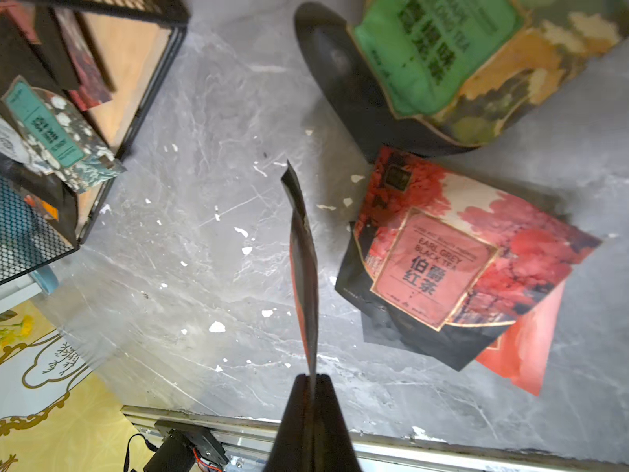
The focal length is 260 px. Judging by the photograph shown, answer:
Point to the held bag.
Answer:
[304, 262]

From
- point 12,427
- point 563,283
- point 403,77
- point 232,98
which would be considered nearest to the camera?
point 403,77

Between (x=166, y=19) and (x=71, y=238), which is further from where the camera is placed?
(x=71, y=238)

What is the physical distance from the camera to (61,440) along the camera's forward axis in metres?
0.542

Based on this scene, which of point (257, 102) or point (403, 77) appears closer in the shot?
point (403, 77)

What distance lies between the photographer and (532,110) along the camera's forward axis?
0.305 feet

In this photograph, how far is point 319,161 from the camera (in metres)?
0.133

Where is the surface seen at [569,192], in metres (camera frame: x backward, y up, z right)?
(-0.099, 0.015, 0.092)

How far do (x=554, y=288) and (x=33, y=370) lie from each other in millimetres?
840

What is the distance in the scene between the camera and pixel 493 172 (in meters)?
0.106

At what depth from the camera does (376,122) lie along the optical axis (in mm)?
104

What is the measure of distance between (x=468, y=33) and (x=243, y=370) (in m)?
0.289

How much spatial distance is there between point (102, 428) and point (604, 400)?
85.1cm

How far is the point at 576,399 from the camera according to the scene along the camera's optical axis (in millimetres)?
133

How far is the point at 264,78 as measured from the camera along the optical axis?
12.5 cm

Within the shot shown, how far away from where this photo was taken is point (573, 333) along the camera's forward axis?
120mm

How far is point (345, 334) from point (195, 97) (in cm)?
16.4

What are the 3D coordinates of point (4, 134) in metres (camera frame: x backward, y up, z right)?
(-0.194, 0.071, -0.234)
